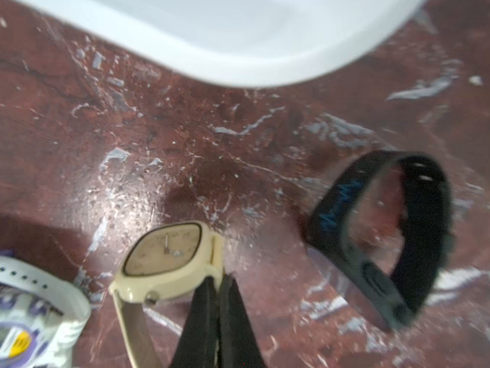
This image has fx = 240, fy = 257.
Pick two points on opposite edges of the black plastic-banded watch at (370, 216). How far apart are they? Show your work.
Physical span: about 6.4 cm
Opposite edges: (332, 186), (439, 269)
Span in pixels = sqrt((439 - 332)^2 + (269 - 186)^2) = 135 px
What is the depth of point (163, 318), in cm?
13.9
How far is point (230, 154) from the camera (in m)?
0.126
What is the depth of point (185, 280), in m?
0.078
